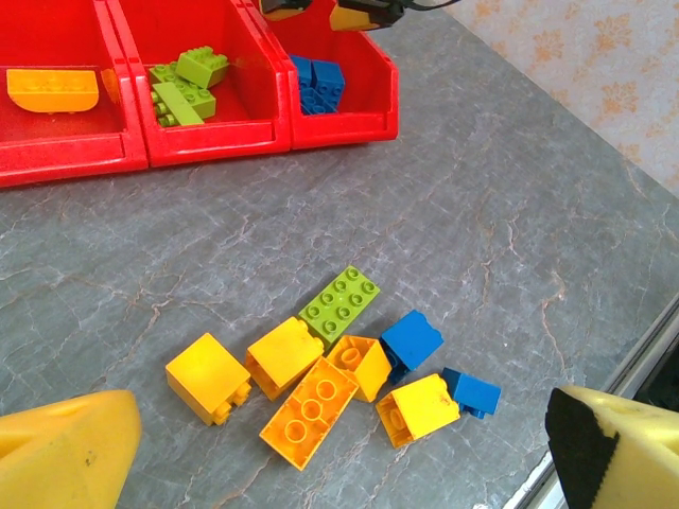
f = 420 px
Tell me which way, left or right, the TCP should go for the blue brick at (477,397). right
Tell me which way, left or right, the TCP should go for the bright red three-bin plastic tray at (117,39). left
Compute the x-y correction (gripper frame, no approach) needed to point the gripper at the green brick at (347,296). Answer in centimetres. 0.6 centimetres to the right / 9.2 centimetres down
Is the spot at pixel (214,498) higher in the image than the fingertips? no
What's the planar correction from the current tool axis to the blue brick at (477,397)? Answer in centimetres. 9.4 centimetres to the right / 13.7 centimetres down
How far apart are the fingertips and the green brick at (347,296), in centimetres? 21.9 centimetres
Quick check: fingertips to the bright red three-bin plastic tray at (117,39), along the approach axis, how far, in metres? 0.292 metres
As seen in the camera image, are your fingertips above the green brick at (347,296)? no
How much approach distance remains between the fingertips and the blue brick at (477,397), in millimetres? 144 millimetres
